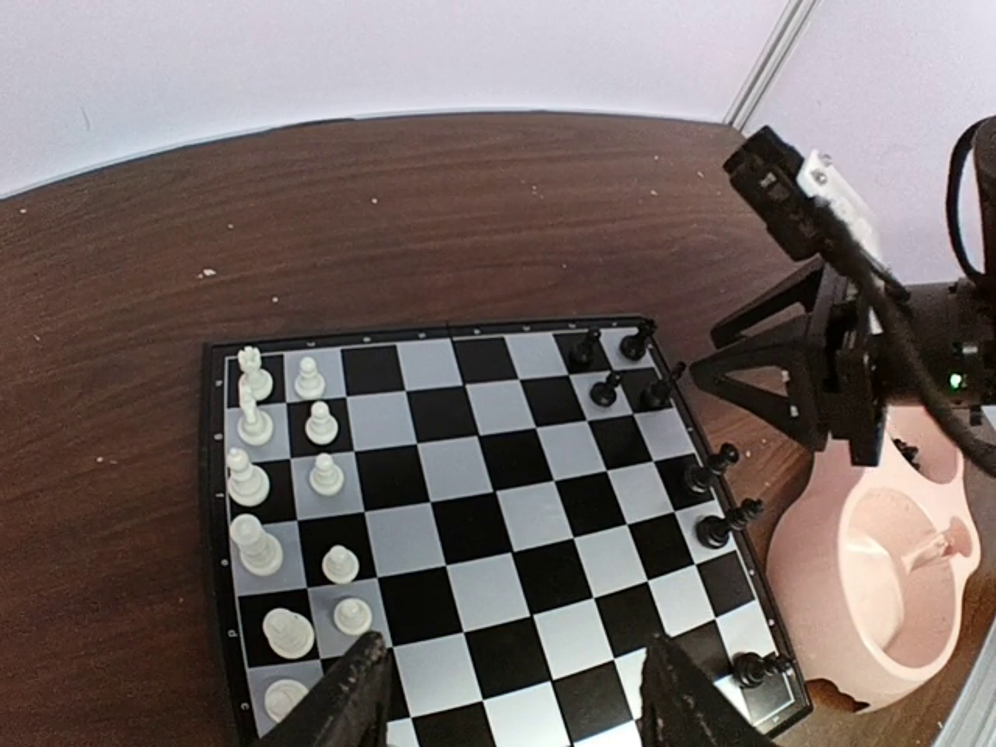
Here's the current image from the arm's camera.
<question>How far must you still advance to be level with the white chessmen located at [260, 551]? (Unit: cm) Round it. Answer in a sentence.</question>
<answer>Measured along the approach axis, the fingertips are short of the white chessmen located at [260, 551] by 8 cm.</answer>
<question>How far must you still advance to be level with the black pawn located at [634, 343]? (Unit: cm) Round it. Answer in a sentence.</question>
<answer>Measured along the approach axis, the fingertips are short of the black pawn located at [634, 343] by 25 cm.</answer>
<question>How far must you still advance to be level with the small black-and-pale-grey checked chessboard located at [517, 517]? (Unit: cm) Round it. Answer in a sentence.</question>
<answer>Measured along the approach axis, the fingertips are short of the small black-and-pale-grey checked chessboard located at [517, 517] by 14 cm.</answer>
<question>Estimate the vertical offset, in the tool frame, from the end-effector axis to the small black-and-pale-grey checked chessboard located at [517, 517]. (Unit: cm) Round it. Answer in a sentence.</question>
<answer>The up/down move of the end effector in its own frame that lines it up with the small black-and-pale-grey checked chessboard located at [517, 517] is 7 cm down.</answer>
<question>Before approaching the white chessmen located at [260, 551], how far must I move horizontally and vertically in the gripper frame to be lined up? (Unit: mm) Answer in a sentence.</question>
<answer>The sideways and vertical offset from the gripper's axis to the white chessmen located at [260, 551] is 101 mm left and 48 mm down.</answer>
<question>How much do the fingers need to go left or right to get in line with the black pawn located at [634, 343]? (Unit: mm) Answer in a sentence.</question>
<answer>Compared with the fingertips, the black pawn located at [634, 343] sits off to the side by 73 mm right.</answer>
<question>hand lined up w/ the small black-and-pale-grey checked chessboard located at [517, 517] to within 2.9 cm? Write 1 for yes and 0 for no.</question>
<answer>0</answer>
